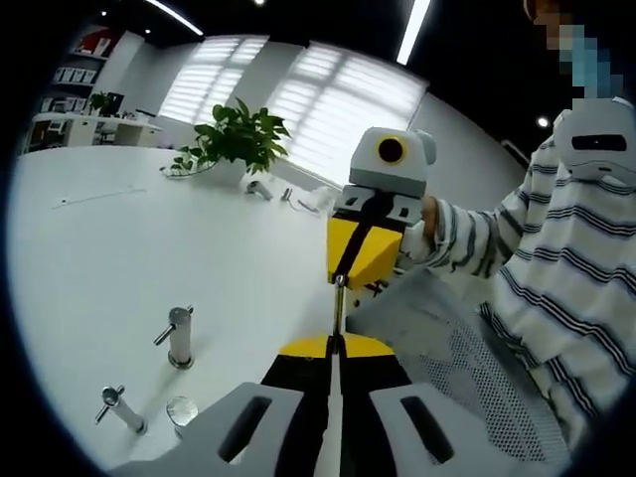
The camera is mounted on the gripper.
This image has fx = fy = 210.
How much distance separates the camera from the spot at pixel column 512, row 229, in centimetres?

26.1 centimetres.

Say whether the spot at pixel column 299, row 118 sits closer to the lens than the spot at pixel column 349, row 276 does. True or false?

False.

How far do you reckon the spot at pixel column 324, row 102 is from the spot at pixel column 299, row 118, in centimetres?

36.8 centimetres.

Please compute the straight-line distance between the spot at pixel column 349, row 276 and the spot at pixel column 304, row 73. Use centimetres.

299.8 centimetres.

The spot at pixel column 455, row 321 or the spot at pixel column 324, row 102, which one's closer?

The spot at pixel column 455, row 321.

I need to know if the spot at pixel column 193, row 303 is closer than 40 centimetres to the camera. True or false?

True.

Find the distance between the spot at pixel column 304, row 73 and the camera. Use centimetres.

207.1 centimetres.

